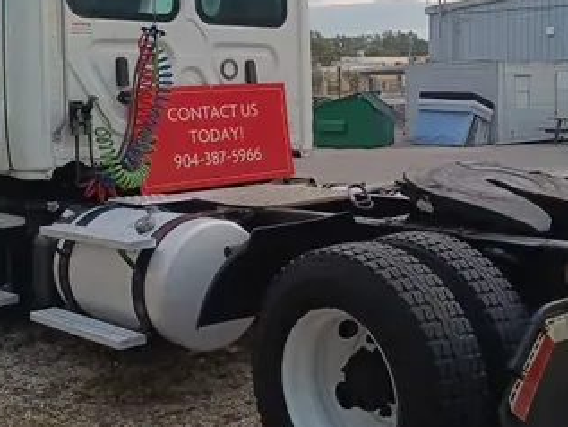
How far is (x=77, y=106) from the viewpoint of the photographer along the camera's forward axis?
20.1 ft

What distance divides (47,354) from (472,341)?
3637 mm

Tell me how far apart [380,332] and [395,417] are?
1.19ft

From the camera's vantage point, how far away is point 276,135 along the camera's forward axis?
6630 mm

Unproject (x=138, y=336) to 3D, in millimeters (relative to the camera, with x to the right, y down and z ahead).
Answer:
(-695, 585, 5147)

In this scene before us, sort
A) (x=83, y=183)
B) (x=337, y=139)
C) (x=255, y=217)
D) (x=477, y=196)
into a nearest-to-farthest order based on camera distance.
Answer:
(x=477, y=196)
(x=255, y=217)
(x=83, y=183)
(x=337, y=139)

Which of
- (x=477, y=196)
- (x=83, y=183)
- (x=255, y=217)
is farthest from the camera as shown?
(x=83, y=183)

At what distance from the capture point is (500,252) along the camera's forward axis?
13.2 ft

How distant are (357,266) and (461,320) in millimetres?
428

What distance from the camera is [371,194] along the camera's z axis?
5159 mm

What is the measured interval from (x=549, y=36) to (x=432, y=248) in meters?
33.0

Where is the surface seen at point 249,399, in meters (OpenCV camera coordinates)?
(-0.17, 0.94, 5.47)

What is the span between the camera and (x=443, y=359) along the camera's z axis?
11.2 ft

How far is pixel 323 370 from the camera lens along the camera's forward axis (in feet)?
13.5

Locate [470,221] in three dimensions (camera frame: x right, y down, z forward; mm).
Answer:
(767, 33, 4316)

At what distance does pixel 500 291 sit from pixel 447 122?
26096 millimetres

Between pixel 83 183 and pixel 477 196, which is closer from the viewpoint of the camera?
pixel 477 196

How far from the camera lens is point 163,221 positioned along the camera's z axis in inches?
207

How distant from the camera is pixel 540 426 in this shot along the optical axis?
3.24 m

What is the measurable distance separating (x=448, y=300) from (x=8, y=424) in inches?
103

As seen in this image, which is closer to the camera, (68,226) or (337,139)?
(68,226)

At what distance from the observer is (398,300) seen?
353cm
